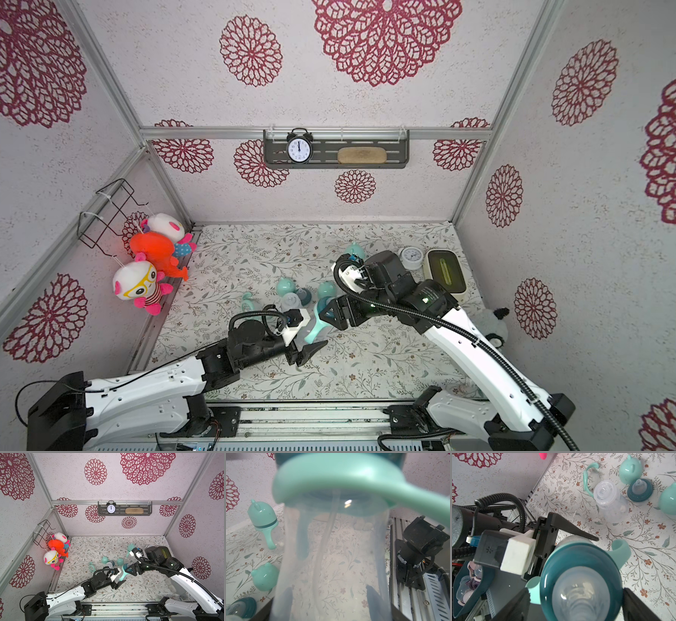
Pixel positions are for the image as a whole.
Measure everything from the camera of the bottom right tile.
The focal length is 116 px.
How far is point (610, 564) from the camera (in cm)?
8.4
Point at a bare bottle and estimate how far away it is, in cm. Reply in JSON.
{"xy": [608, 497], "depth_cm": 25.4}
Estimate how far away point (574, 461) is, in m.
0.526
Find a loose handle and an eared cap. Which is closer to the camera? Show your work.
Loose handle: pixel (585, 478), depth ≈ 39.9 cm
Eared cap: pixel (630, 471), depth ≈ 34.0 cm
Comparison: 34.0 < 39.9
Answer: eared cap
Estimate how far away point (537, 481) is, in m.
0.680
